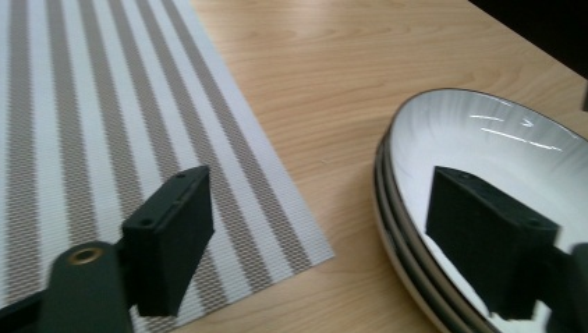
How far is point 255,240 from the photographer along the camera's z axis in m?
0.158

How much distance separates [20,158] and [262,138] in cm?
13.2

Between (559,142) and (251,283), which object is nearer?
(251,283)

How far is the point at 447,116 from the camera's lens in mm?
209

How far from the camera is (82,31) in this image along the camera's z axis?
0.232 m

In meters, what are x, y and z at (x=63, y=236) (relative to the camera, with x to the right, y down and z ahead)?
(-0.106, 0.032, 0.138)

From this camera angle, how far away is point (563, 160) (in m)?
0.206

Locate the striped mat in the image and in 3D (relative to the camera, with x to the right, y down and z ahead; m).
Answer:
(82, 105), at (-0.132, -0.038, 0.188)

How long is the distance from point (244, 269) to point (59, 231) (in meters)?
0.087

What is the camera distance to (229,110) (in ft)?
0.703

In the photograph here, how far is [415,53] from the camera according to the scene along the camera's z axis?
0.340 metres

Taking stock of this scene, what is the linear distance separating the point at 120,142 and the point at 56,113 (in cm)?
4.4

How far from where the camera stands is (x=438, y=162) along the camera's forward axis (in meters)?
0.201

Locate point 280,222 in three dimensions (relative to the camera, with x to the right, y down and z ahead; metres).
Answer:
(-0.007, 0.031, 0.168)

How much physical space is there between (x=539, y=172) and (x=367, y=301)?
0.163 m

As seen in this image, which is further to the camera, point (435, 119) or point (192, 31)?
point (192, 31)

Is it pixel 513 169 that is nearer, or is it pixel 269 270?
pixel 269 270

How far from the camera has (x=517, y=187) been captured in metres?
0.210
